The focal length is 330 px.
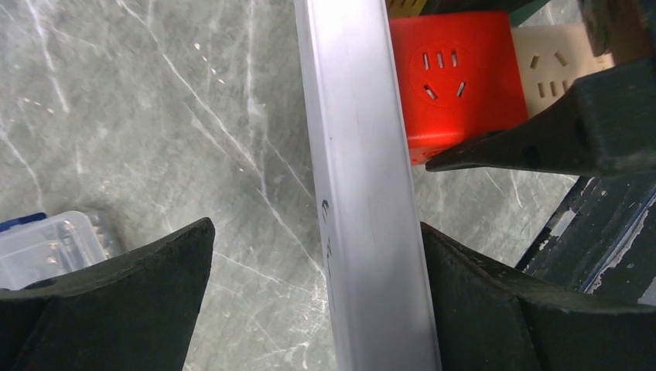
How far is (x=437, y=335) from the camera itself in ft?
0.371

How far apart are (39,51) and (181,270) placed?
0.736ft

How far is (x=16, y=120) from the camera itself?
230mm

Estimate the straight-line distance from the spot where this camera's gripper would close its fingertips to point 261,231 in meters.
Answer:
0.124

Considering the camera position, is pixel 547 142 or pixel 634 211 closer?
pixel 547 142

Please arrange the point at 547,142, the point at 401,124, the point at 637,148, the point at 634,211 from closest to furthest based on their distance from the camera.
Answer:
1. the point at 637,148
2. the point at 547,142
3. the point at 401,124
4. the point at 634,211

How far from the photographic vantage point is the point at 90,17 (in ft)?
0.757

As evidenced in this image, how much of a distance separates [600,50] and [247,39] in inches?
8.34

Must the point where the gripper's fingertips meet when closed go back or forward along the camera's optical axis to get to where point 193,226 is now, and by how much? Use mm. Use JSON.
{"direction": "back", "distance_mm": 20}

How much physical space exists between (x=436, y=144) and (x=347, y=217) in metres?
0.058

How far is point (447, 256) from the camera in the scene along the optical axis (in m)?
0.107

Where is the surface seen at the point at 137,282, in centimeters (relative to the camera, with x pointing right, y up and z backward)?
(-5.0, -2.5, -8.8)

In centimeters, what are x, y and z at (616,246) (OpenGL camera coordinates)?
(27.0, -5.5, -30.8)

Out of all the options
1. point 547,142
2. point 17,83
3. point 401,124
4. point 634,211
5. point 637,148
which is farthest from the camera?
point 634,211

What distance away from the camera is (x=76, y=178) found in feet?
0.785

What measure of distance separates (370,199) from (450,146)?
0.059 metres

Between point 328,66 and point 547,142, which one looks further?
point 328,66

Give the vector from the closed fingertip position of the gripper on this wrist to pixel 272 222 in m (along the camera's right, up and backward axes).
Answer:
(-0.037, -0.010, -0.114)

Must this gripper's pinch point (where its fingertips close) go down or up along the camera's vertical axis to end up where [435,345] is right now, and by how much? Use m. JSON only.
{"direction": "down", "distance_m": 0.034}

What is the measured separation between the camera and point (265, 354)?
0.273 m

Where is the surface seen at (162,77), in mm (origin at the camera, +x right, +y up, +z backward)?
(-120, 80, -241)

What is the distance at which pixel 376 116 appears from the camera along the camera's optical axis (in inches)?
4.60

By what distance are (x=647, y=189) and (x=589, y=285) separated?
0.104 meters

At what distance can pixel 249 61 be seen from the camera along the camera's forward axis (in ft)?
0.818

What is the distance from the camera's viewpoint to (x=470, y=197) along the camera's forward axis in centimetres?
28.6

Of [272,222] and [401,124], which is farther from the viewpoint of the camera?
[272,222]

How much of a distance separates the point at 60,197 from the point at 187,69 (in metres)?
0.131
